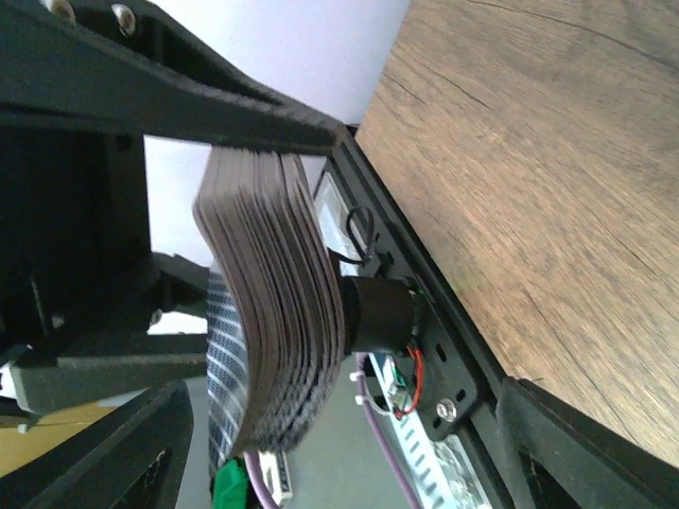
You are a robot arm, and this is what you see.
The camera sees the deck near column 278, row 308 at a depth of 6.7 cm.
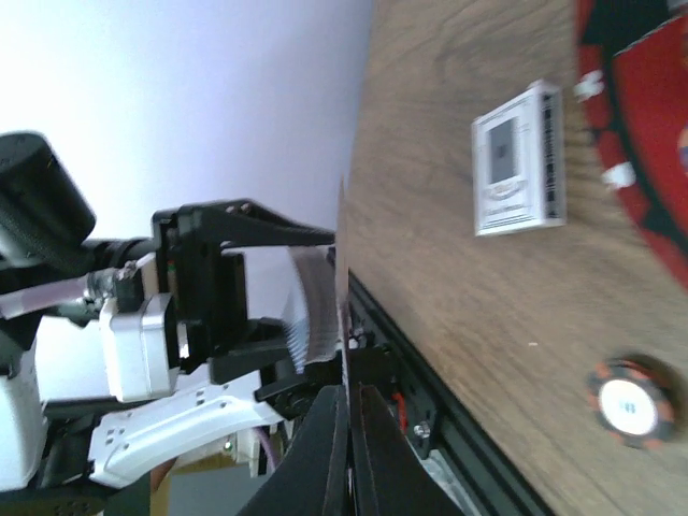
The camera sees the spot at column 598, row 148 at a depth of 23.9 cm.
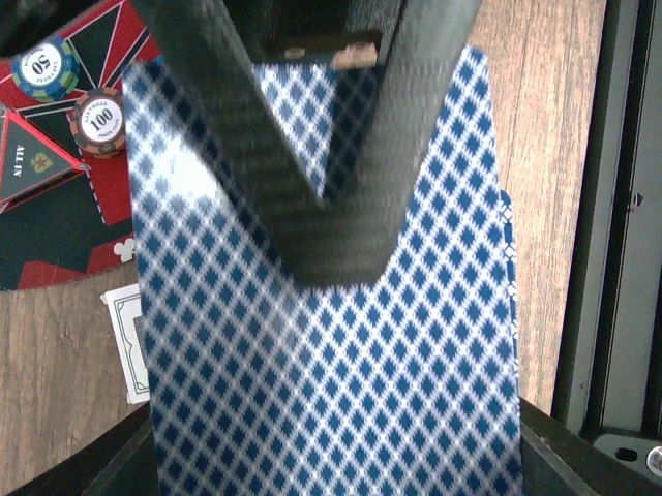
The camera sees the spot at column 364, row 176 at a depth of 6.1 cm.
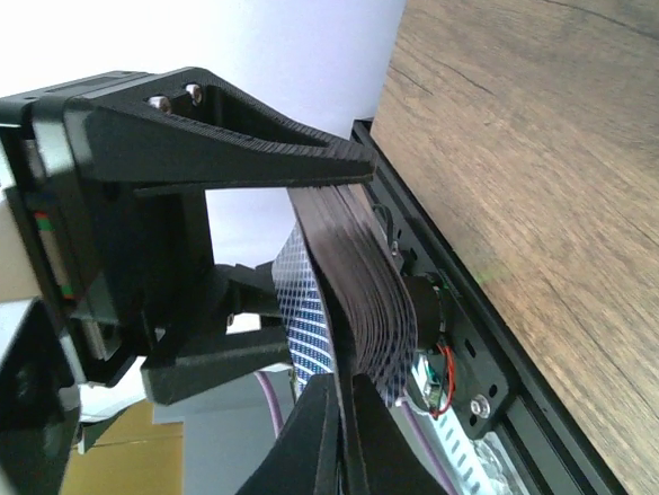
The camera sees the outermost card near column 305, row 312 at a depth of 12.5 cm.
